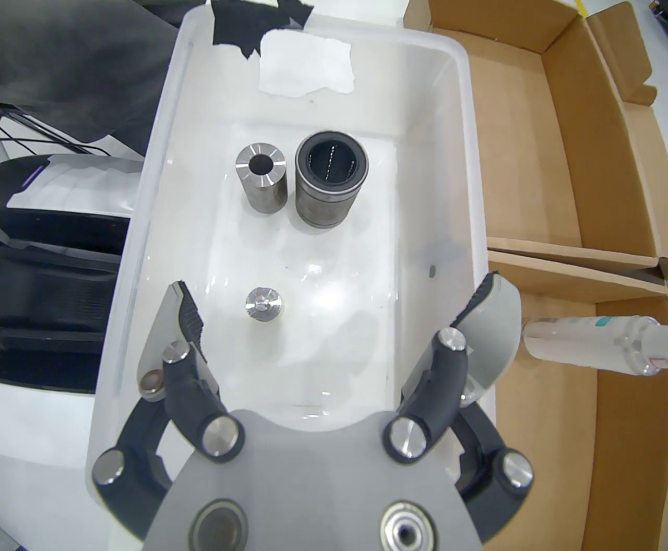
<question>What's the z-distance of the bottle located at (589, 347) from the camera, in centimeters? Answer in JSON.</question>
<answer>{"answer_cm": 16.9}</answer>
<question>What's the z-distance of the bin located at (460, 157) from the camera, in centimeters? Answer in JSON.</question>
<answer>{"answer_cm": 16.0}</answer>
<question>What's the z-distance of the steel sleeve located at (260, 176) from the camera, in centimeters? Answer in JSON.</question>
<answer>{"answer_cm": 18.8}</answer>
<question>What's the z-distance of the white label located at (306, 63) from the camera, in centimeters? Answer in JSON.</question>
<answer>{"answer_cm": 18.8}</answer>
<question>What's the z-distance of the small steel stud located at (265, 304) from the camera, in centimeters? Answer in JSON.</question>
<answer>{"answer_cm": 17.5}</answer>
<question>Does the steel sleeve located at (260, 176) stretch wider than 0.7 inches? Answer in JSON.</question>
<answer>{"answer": true}</answer>
